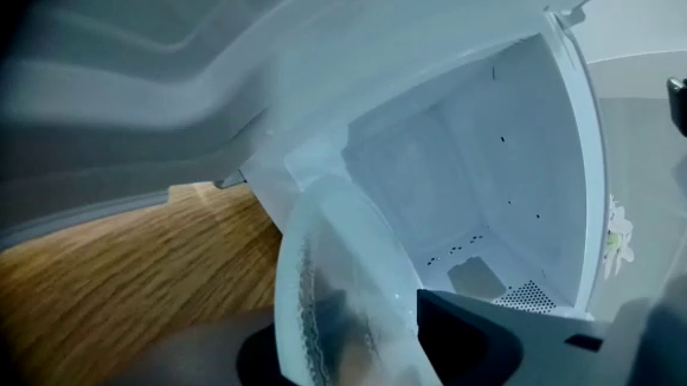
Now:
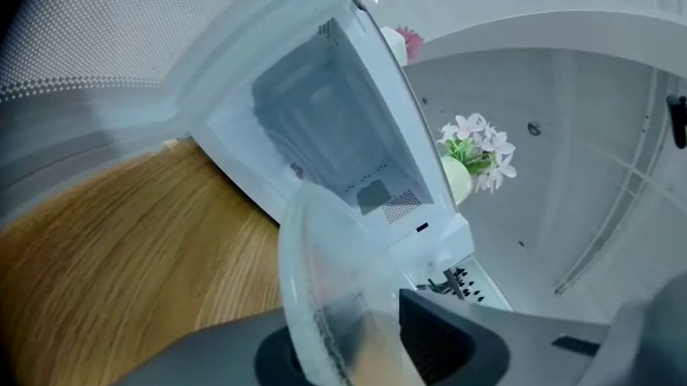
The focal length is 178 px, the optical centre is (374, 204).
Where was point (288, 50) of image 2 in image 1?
[457, 62]
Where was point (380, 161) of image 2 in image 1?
[473, 230]
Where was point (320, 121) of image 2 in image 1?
[410, 176]
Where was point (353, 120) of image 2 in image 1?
[450, 179]
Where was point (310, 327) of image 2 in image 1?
on the gripper
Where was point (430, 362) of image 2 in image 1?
on the gripper
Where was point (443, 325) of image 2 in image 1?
on the gripper
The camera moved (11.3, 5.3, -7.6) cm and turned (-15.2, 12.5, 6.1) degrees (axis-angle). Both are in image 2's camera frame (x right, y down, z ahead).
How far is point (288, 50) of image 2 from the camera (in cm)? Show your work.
Match in image 1: (457, 62)
Lens distortion: too large to triangulate
Depth by eye ≈ 14.2 cm
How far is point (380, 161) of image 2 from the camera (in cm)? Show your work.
Match in image 1: (473, 230)
Lens distortion: too large to triangulate
Depth by eye ≈ 46.5 cm
